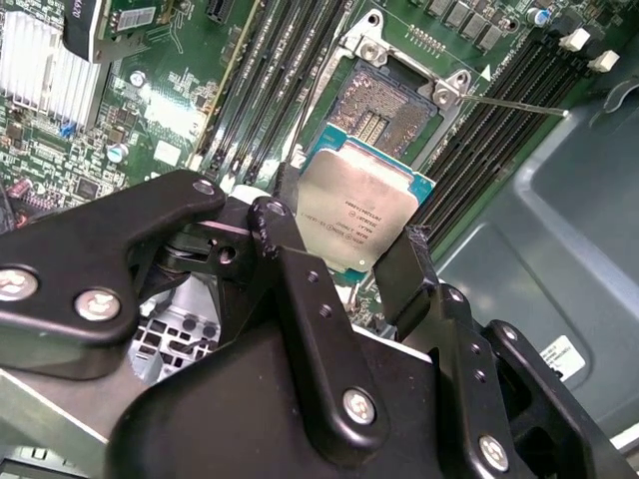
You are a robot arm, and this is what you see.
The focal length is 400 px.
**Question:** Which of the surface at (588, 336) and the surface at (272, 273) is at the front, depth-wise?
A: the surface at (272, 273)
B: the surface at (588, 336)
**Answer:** A

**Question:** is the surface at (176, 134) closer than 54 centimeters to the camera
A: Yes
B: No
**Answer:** A

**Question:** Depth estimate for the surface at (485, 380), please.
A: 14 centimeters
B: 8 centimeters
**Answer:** B

